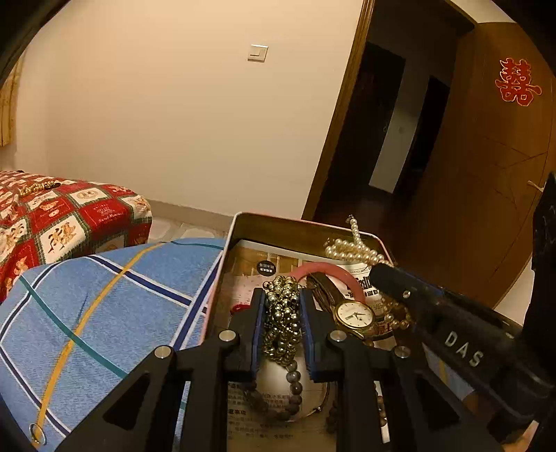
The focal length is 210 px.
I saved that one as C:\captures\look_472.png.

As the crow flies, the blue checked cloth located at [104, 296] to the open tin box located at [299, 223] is 7.4 in.
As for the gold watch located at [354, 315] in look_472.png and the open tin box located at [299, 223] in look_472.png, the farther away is the open tin box.
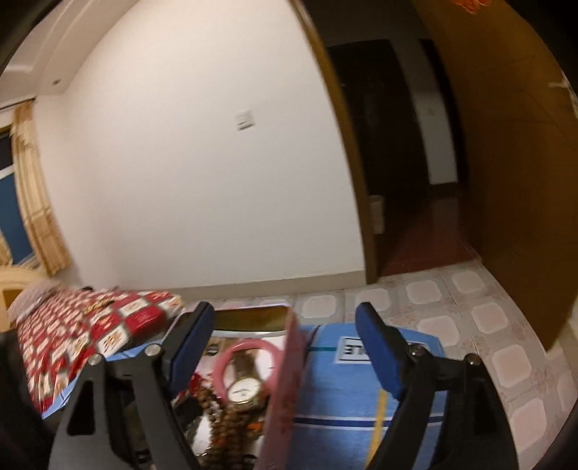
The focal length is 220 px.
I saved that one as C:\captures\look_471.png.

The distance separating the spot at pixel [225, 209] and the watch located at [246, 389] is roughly 44.5 in.
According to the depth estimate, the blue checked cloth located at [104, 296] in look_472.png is 4.9 in from the camera.
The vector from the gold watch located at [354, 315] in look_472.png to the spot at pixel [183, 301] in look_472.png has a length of 5.3 in.
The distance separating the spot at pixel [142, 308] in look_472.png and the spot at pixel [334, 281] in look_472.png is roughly 6.8 in.
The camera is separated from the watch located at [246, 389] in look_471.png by 6.2 in.
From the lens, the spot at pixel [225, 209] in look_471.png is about 47.3 in away.
